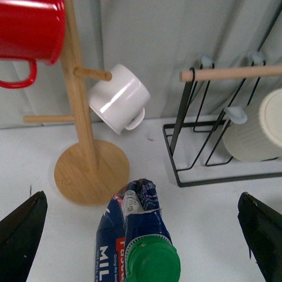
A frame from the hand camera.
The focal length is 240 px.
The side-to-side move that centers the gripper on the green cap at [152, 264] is 1 cm right.
